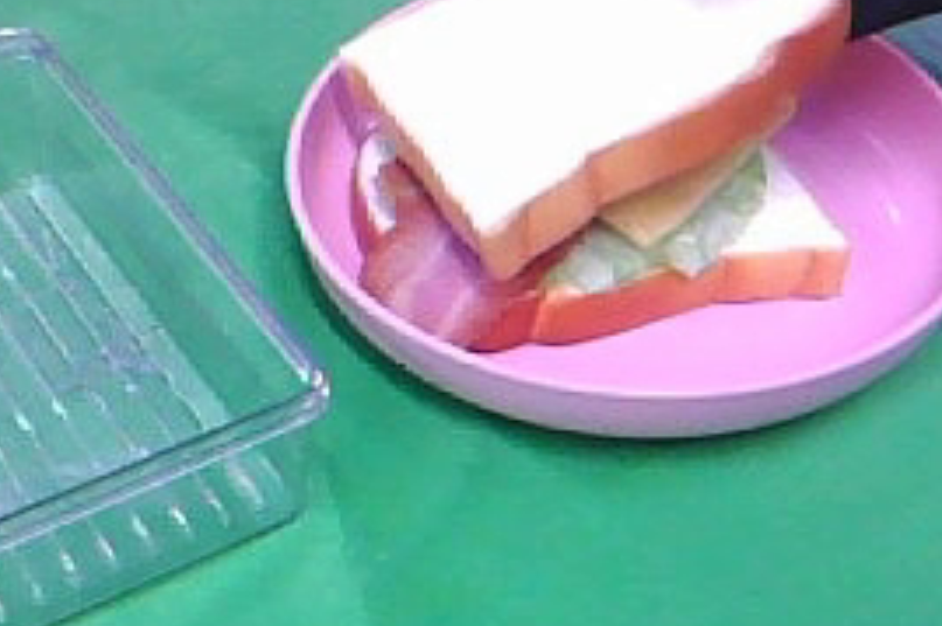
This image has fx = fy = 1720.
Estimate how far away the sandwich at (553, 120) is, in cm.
50.6
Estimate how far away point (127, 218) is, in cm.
51.5
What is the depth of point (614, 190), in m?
0.478
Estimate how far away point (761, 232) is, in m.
0.512
